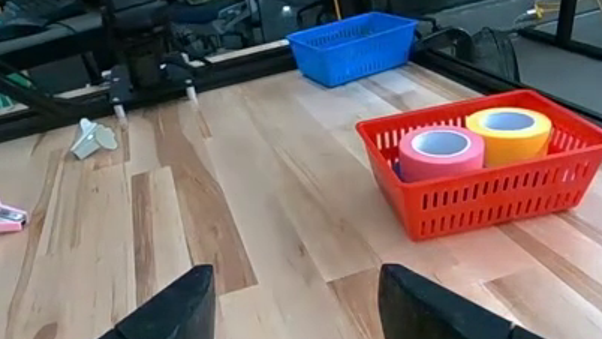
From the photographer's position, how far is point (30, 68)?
3.358 ft

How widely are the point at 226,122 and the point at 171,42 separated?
0.807ft

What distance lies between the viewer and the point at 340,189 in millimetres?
440

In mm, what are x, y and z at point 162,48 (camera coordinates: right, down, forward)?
(-202, -175, 704)

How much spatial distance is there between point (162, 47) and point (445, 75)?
1.289ft

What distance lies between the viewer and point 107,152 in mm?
585

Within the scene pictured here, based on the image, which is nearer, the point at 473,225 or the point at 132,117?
the point at 473,225

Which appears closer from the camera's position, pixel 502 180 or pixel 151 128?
pixel 502 180

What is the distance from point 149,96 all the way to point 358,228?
1.434ft

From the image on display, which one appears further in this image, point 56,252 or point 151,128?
point 151,128

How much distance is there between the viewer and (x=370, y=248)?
0.362m

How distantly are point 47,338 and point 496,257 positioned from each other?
313 millimetres

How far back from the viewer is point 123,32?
25.74 inches

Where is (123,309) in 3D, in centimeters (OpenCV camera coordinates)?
(-12.7, 10.0, 33.3)

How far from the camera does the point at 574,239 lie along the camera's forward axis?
13.63 inches

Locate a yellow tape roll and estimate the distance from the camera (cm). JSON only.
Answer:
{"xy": [512, 125], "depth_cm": 39.4}

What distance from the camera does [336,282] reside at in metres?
0.333

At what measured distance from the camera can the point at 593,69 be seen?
2.880 metres
